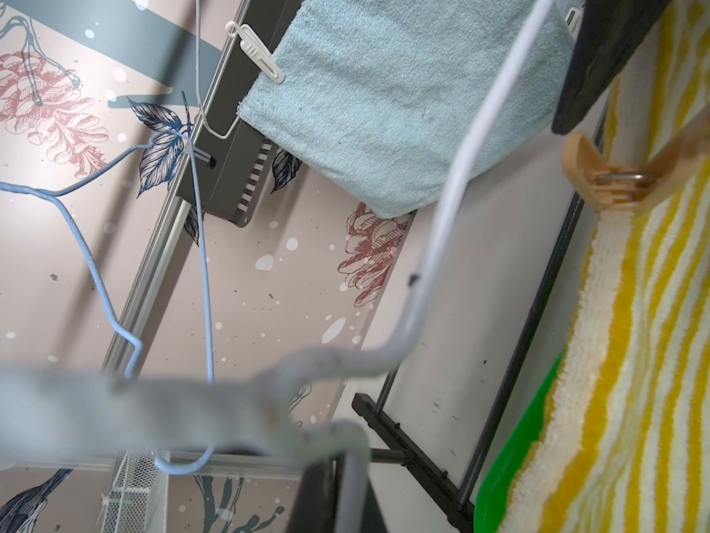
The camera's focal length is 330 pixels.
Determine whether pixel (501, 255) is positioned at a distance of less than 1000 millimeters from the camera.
yes
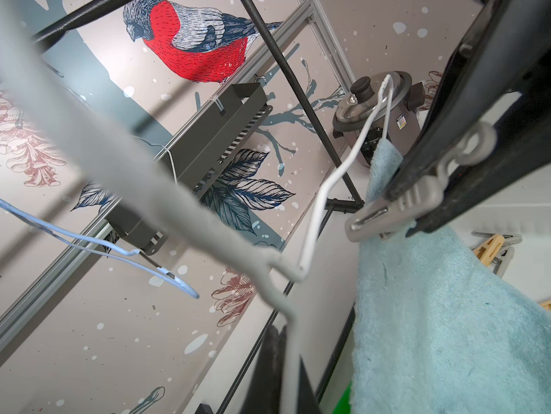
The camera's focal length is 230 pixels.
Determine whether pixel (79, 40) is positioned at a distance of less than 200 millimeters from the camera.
no
